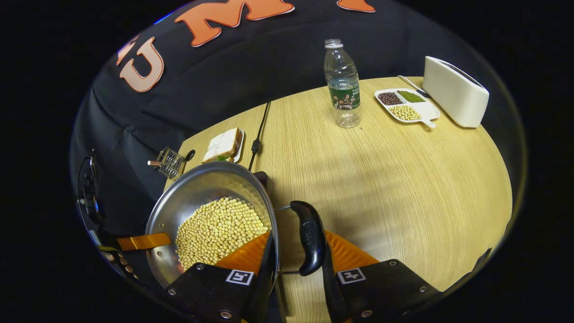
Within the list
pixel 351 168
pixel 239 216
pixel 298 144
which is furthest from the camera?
pixel 298 144

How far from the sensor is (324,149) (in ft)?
0.996

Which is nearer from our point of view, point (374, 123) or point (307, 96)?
point (374, 123)

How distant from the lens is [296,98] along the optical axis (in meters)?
0.457

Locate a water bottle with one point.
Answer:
(343, 83)

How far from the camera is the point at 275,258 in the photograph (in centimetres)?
9.9

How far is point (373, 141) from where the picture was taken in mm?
275

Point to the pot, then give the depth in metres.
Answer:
[201,186], 0.233 metres

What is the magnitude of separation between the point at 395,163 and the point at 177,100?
74.9 cm

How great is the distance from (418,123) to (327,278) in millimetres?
381

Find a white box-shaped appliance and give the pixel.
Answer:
(455, 90)

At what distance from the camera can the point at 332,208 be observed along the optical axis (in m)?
0.228

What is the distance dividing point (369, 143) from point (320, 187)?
0.466 feet

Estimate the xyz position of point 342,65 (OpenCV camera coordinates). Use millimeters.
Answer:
(80, -164, 179)

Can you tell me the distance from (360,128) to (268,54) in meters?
0.376

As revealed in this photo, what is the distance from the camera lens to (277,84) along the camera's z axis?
0.477m

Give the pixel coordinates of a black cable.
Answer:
(256, 146)

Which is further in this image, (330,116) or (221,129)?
(221,129)

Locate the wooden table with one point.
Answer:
[393, 182]

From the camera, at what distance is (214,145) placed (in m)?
0.370

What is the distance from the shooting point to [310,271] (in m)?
0.092

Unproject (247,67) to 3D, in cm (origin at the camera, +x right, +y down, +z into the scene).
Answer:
(-13.1, -34.8, 40.7)
